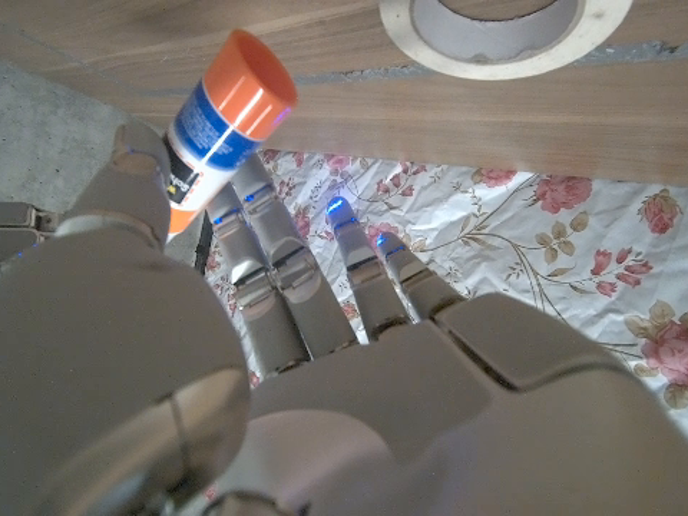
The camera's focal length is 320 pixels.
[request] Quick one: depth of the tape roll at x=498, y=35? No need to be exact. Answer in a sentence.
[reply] The tape roll at x=498, y=35 sits about 20 cm away.
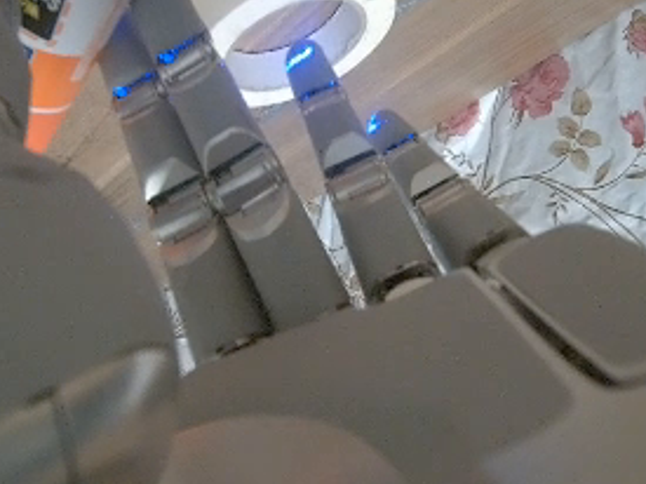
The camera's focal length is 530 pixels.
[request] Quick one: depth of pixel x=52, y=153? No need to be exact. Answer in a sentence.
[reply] Pixel x=52, y=153 sits about 33 cm away.
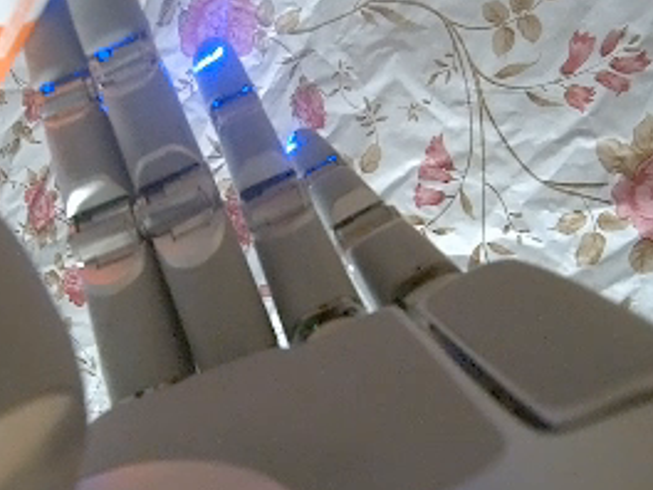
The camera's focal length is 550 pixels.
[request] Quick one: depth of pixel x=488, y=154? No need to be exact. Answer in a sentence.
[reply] Pixel x=488, y=154 sits about 47 cm away.
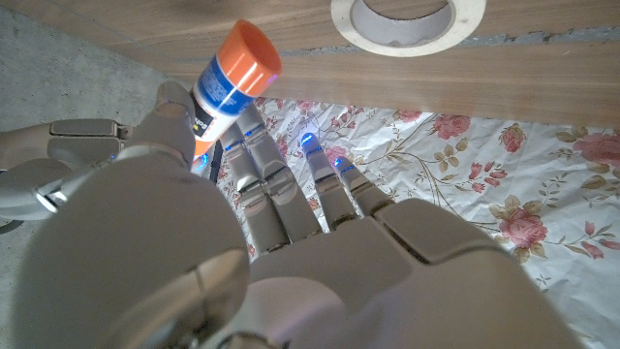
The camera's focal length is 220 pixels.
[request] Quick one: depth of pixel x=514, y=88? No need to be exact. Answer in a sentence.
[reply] Pixel x=514, y=88 sits about 28 cm away.
